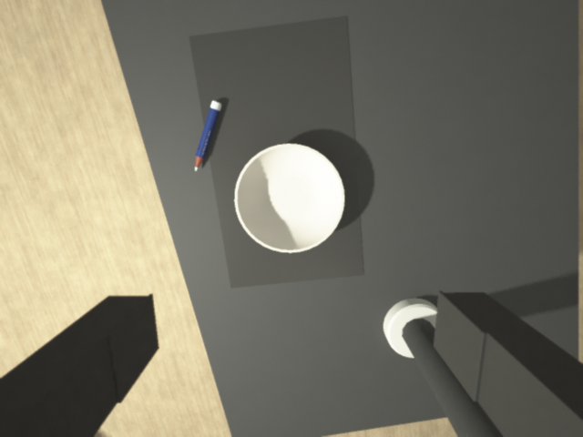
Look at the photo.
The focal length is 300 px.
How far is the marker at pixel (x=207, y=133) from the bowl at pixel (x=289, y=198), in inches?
The distance is about 5.5 in.
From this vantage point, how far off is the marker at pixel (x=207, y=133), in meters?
That's 0.401 m.
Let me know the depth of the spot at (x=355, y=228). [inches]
Somewhere near 17.3 in.
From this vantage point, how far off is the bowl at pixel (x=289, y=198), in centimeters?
I'd estimate 42.6 cm.
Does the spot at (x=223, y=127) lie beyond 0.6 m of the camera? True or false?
False
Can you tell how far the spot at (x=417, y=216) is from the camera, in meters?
That's 0.435 m.
